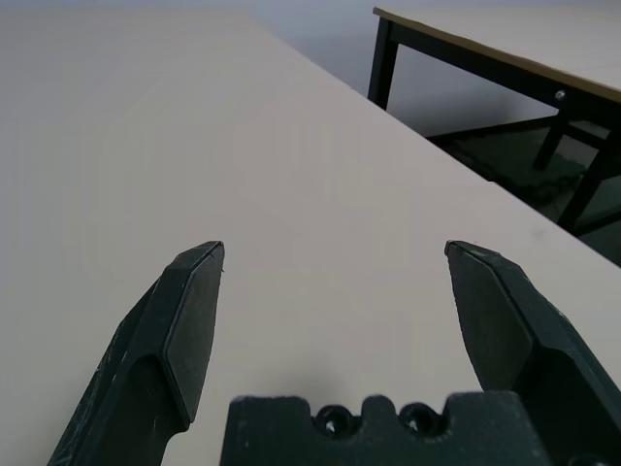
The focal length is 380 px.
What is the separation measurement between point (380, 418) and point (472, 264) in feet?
0.21

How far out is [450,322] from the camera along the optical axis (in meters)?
0.21

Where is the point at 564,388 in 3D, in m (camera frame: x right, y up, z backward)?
(0.050, -0.030, -0.073)

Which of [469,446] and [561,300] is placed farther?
[561,300]

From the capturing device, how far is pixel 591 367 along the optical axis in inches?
2.77

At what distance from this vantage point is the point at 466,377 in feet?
0.62

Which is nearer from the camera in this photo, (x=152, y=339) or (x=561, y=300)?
(x=152, y=339)

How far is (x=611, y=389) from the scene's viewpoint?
67 mm

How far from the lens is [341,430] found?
0.201 feet

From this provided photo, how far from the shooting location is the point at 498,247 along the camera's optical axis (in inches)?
10.58

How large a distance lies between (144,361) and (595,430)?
8.1cm

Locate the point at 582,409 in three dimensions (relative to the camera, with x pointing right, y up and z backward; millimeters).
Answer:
(51, -32, -68)

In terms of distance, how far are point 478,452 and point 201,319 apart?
6.7 centimetres

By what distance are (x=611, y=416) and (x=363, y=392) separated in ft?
0.41

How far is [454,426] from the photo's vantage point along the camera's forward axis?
0.06m

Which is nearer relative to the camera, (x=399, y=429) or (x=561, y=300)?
(x=399, y=429)

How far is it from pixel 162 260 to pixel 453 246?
18.2 cm

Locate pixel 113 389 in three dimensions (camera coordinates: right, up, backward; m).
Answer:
(-0.033, -0.027, -0.065)

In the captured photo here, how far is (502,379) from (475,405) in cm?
3.2

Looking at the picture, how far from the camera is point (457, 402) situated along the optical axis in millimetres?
62

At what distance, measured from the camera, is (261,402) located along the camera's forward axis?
0.203ft
